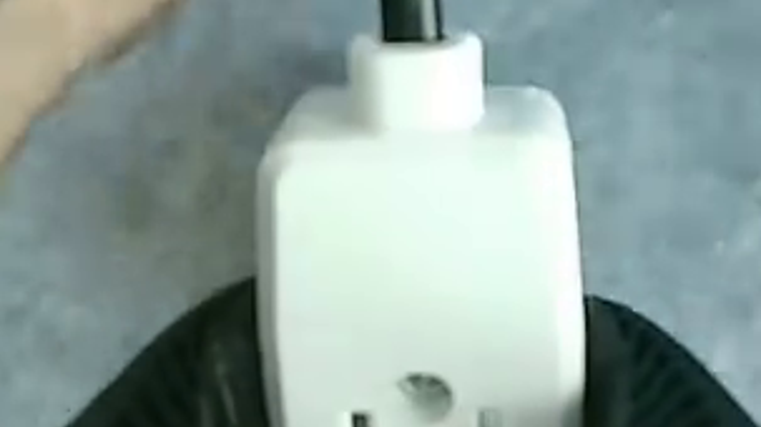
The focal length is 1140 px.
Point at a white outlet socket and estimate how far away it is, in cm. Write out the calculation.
Location: (425, 332)
Endpoints: (259, 317), (583, 317)
Size in pixels = 583 − 259 = 324 px
Physical size ≈ 3.2 cm
Depth = focal length × physical size / size in pixels = 1140 × 3.2 / 324 = 11.3 cm
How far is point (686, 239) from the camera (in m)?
0.145
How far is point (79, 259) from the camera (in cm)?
14.2
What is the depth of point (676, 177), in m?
0.142
